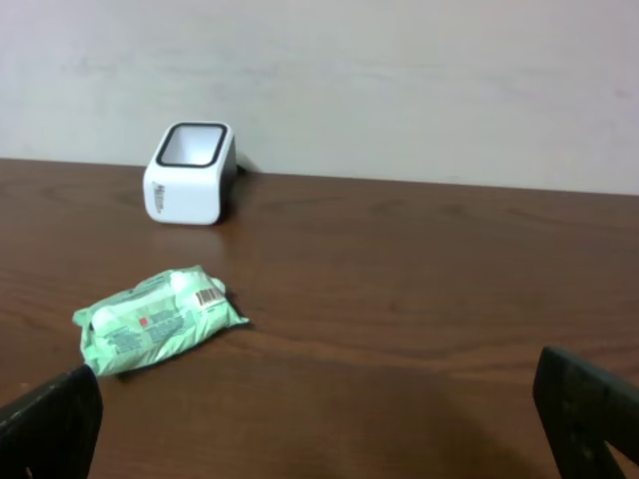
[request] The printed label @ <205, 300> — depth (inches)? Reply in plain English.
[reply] About 13.0 in.
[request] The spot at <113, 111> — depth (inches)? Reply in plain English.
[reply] About 23.9 in.
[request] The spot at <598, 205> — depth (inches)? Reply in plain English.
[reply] About 21.5 in.
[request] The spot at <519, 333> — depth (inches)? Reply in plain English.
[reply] About 13.8 in.
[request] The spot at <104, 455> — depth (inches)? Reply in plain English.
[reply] About 10.0 in.
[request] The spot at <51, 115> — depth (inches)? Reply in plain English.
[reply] About 24.5 in.
